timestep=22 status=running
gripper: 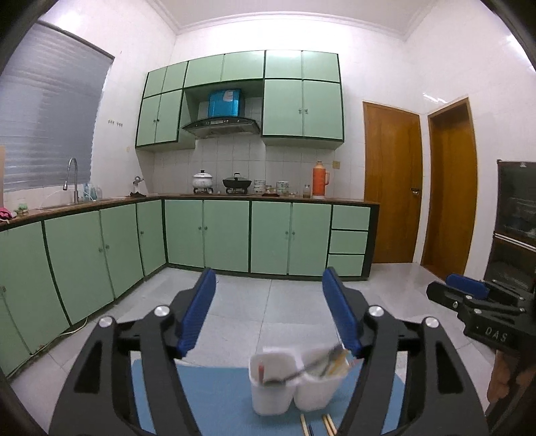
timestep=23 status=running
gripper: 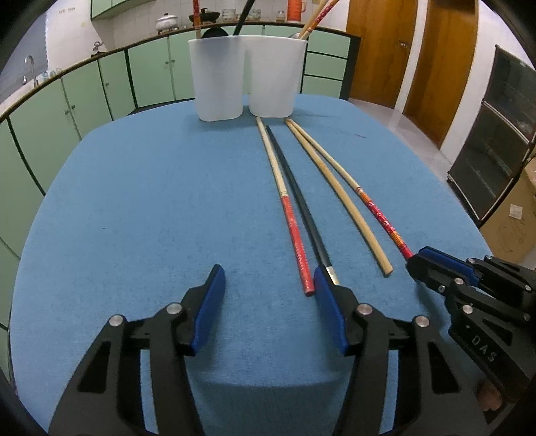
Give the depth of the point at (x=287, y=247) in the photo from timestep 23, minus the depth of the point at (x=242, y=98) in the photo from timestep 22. -2.0 m
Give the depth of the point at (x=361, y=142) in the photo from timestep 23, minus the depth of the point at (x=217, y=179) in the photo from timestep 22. -2.2 m
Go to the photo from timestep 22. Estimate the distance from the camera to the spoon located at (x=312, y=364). 0.3 m
